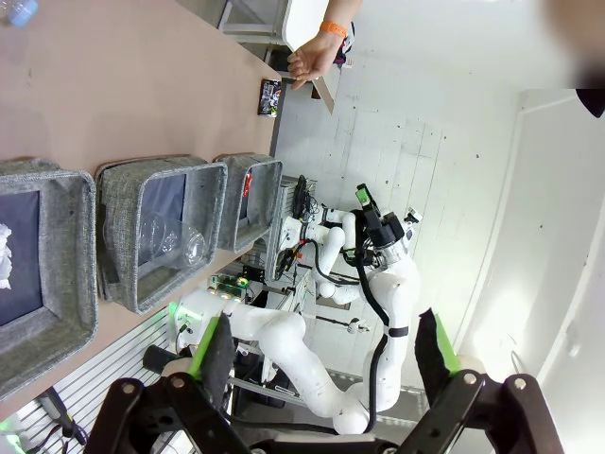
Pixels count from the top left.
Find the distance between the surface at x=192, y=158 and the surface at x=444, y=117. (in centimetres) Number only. 317.1
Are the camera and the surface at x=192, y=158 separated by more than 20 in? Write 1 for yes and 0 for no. 1
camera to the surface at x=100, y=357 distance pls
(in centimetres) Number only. 68.6
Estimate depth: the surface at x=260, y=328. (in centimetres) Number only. 98.3
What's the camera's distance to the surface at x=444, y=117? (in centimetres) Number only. 315.0
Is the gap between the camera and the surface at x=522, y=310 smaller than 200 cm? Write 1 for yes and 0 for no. 0
